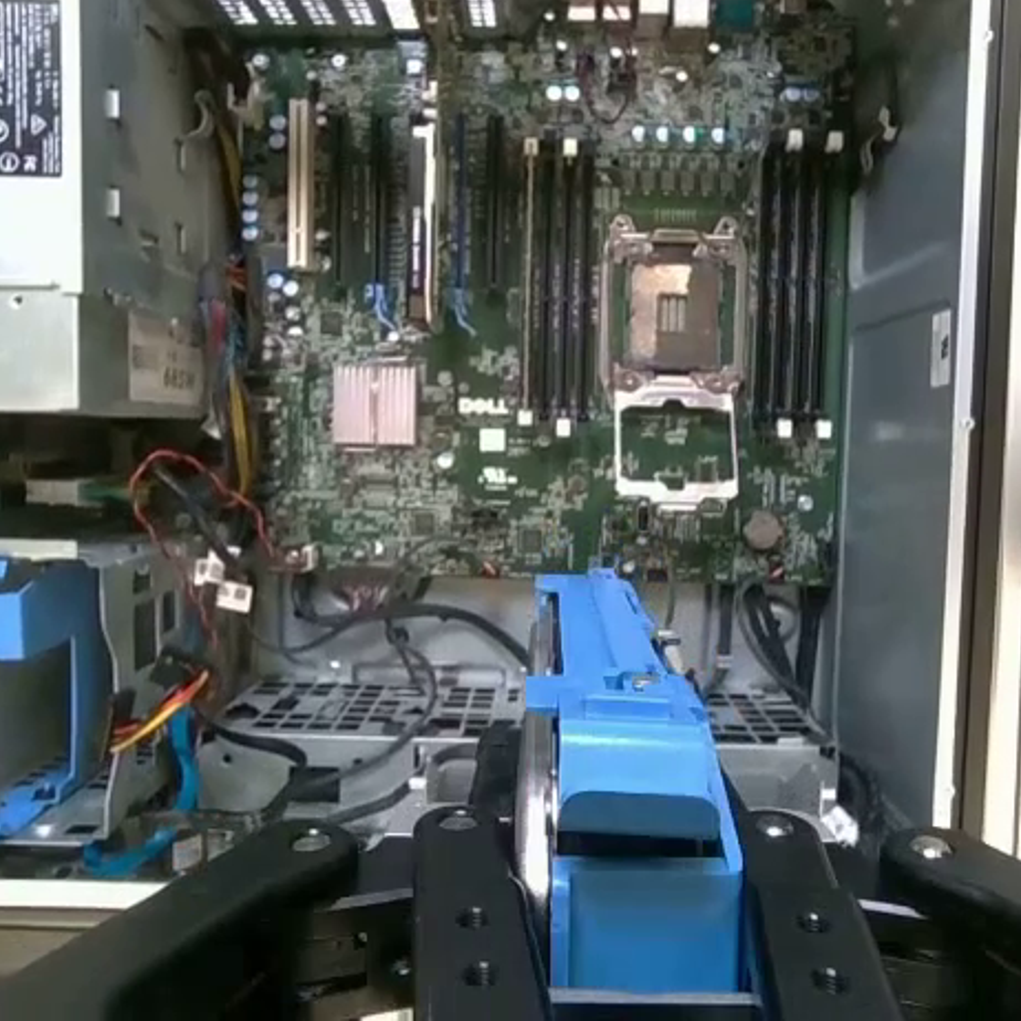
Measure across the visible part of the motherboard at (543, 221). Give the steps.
Actual span ≈ 29.3 cm
Edge pixels: (535, 571), (548, 12)
Apparent span = √((548 − 535)² + (571 − 12)²) = 559 px
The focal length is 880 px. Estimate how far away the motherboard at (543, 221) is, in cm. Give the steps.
Distance = focal length × actual span ÷ apparent span = 880 × 29.3 ÷ 559 = 46.1 cm
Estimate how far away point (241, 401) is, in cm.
40.8
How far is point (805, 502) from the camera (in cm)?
47.5
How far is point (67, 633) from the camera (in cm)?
37.4
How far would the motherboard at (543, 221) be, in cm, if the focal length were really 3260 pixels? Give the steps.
Distance = focal length × actual span ÷ apparent span = 3260 × 29.3 ÷ 559 = 170.9 cm
